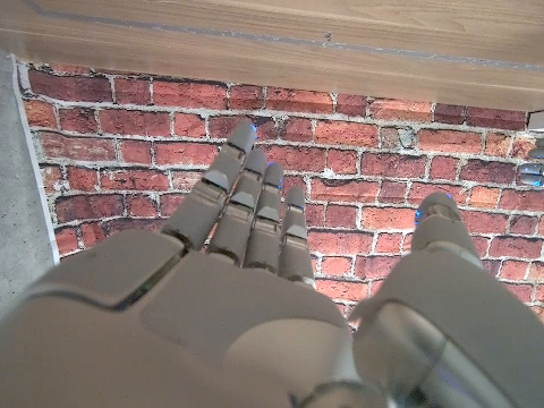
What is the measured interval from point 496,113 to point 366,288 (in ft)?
1.898

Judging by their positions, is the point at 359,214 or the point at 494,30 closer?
the point at 494,30

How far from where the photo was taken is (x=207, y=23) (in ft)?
1.218

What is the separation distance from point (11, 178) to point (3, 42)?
24.8 centimetres

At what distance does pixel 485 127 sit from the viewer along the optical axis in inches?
26.97

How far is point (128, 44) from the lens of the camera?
469mm

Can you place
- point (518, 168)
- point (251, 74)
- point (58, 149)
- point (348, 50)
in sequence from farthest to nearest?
point (518, 168) → point (58, 149) → point (251, 74) → point (348, 50)

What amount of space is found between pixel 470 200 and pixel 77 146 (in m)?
1.094

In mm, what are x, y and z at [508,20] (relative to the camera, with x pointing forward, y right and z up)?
(301, 288, 206)

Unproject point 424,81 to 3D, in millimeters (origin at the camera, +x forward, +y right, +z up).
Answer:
(523, 321, 238)

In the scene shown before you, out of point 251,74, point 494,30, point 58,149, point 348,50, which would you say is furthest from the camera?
point 58,149

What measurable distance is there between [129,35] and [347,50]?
0.357 metres

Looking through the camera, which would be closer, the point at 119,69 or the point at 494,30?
the point at 494,30

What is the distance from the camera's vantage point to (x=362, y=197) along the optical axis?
0.678 metres

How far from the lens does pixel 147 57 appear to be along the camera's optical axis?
52.4cm

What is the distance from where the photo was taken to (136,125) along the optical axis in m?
0.687

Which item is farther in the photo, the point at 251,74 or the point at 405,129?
the point at 405,129

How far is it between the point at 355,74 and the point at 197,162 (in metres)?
0.442

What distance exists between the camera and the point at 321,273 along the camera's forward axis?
27.87 inches

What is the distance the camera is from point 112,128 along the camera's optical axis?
68.5 centimetres

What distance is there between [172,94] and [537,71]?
766 millimetres

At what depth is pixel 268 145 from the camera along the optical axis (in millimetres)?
675

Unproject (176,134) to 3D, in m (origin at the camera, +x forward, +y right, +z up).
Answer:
(0.691, -0.255, 0.172)
